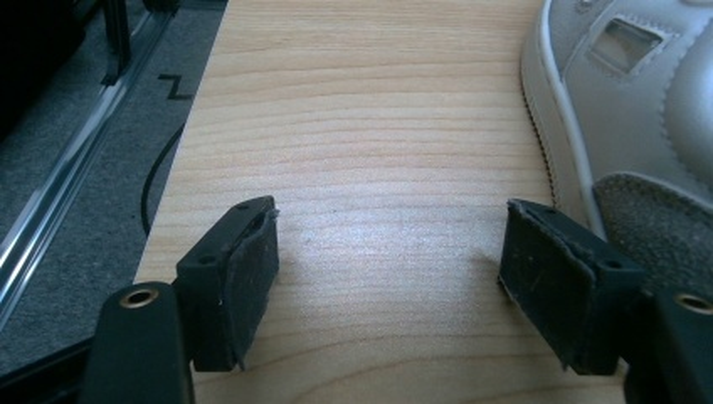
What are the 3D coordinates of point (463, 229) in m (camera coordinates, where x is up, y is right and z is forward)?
(-0.009, 0.033, 0.114)

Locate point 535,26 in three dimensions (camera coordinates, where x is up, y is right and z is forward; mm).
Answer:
(67, 68, 138)

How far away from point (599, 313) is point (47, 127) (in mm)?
1266

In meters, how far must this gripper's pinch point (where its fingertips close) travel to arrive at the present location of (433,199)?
0.019

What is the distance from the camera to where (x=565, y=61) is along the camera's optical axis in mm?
116

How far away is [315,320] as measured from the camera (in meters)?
0.101

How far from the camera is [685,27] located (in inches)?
3.09

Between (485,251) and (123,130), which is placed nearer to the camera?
(485,251)

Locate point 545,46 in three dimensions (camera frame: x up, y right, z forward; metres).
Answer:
(0.054, 0.066, 0.126)

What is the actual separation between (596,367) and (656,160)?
45 millimetres

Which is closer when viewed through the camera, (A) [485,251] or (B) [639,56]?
(B) [639,56]

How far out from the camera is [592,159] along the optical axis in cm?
9.8

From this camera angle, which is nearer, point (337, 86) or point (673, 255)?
point (673, 255)

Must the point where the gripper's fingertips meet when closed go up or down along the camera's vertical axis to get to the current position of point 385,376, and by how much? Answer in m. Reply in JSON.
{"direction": "down", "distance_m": 0.037}

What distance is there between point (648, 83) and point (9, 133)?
51.77 inches

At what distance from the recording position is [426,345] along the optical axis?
9.7 centimetres

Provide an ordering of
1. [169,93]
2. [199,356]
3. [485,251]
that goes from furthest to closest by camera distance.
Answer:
[169,93] > [485,251] > [199,356]

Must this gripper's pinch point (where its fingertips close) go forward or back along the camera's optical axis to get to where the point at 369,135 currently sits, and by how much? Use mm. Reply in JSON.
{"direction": "forward", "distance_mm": 19}

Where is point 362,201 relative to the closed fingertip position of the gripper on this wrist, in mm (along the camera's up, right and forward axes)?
(8, -8, 6)

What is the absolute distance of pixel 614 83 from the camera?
0.307 ft

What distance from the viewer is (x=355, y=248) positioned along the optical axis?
112 millimetres

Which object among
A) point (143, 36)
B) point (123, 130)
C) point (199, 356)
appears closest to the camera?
point (199, 356)

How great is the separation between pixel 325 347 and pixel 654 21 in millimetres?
115

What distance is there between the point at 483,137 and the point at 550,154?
23 millimetres

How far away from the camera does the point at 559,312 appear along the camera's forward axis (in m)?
0.070

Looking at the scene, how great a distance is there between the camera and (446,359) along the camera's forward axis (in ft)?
0.314

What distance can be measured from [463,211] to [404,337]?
44mm
